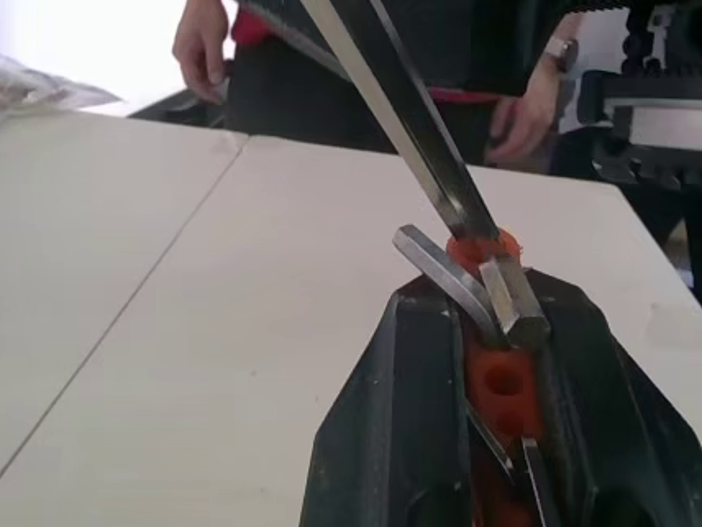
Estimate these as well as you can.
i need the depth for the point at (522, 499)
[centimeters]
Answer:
Estimated at 6.8 cm.
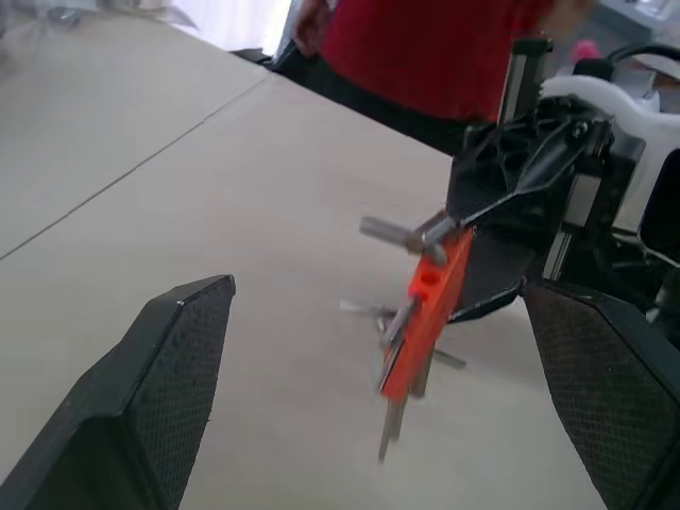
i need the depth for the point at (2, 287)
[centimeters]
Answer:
Estimated at 20.1 cm.
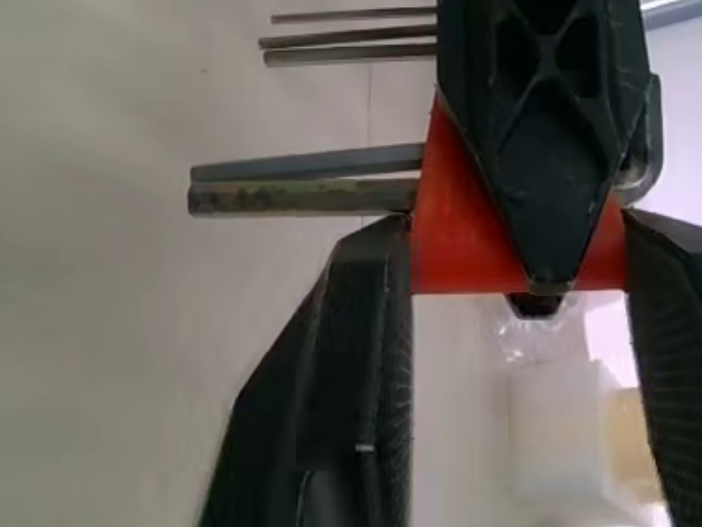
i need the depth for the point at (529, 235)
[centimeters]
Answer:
Estimated at 8.7 cm.
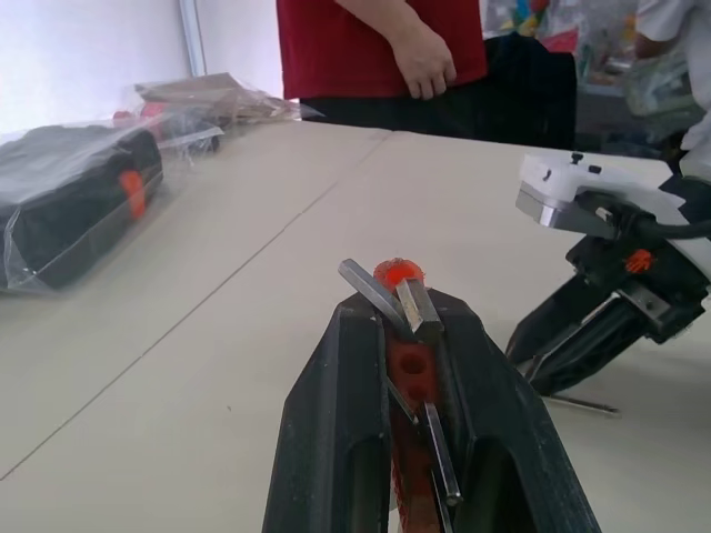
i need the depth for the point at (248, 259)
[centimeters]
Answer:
Estimated at 37.2 cm.
